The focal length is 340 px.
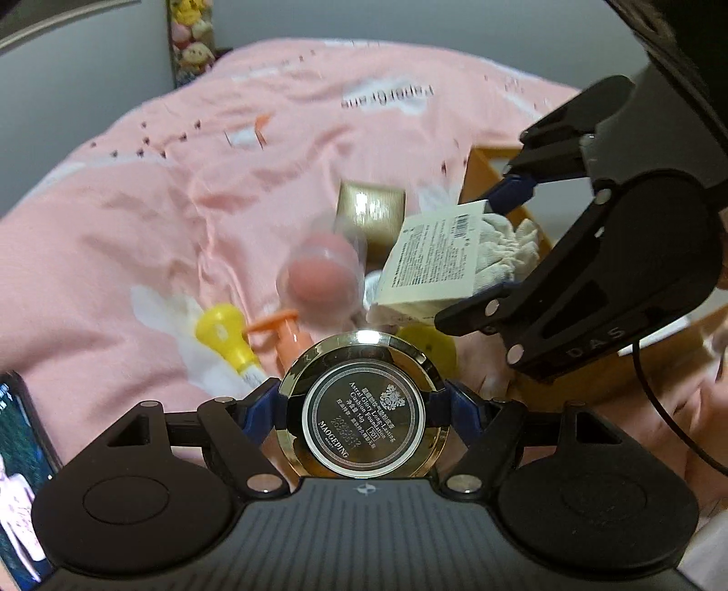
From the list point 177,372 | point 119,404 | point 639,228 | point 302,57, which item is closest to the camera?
point 639,228

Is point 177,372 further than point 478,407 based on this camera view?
Yes

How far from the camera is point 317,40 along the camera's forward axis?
3.111ft

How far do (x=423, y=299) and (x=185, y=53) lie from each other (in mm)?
2117

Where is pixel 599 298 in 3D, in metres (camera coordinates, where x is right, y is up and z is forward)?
(0.072, 0.002, 0.088)

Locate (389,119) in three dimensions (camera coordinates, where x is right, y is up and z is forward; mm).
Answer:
(39, 306, 503)

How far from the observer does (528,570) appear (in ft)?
0.117

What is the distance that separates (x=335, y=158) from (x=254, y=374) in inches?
10.72

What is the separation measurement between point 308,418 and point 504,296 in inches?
3.70

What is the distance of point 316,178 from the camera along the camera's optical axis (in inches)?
13.62

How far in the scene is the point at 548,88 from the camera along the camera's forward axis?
88.4 centimetres

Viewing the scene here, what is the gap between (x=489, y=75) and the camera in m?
0.802

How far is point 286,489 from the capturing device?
6.1 cm

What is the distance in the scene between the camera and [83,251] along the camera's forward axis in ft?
0.489

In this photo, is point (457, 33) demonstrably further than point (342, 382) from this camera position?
Yes

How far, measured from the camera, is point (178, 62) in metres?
1.371

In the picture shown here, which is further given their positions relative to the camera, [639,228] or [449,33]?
[449,33]

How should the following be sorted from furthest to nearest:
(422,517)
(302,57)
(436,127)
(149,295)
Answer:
1. (302,57)
2. (436,127)
3. (149,295)
4. (422,517)

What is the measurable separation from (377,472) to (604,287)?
0.357 ft

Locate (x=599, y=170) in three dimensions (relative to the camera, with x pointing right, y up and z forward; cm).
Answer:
(9.2, 5.3, 10.3)

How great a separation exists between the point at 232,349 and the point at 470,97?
0.588 metres

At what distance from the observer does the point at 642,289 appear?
0.238 ft

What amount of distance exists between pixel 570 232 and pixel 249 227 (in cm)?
26.1
